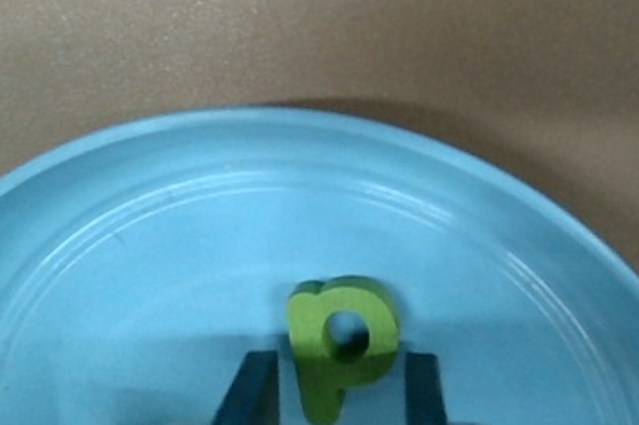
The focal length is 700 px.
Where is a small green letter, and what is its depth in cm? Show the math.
Location: (330, 368)
Edges: (294, 357), (396, 342)
Apparent span = √((396 − 294)² + (357 − 342)²) = 103 px
True span ≈ 2.3 cm
Depth = focal length × true span / apparent span = 700 × 2.3 / 103 = 15.6 cm
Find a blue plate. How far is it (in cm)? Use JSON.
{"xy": [93, 299], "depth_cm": 16.7}
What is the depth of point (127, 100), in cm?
16.3
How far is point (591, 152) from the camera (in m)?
0.16
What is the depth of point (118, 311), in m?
0.17
